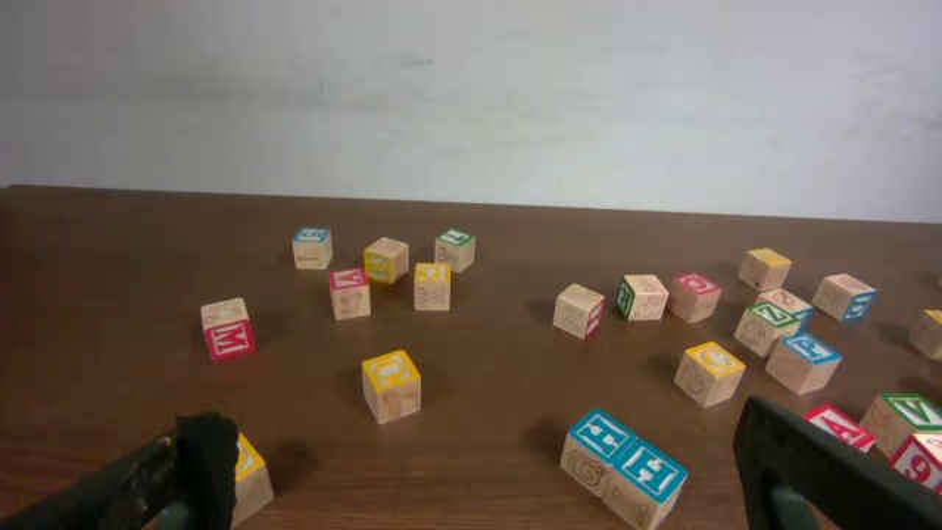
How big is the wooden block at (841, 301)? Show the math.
True span ≈ 4.1 cm
Endpoints: (834, 317), (854, 278)
Apparent span = √((854 − 834)² + (317 − 278)²) = 44 px
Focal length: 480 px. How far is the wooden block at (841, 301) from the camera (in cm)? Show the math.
Distance = focal length × true span / apparent span = 480 × 4.1 / 44 = 44.7 cm
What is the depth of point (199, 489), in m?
0.082
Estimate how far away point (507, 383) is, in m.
0.353
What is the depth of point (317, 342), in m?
0.381
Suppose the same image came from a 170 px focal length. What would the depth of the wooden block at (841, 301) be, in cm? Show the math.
Distance = focal length × true span / apparent span = 170 × 4.1 / 44 = 15.8 cm
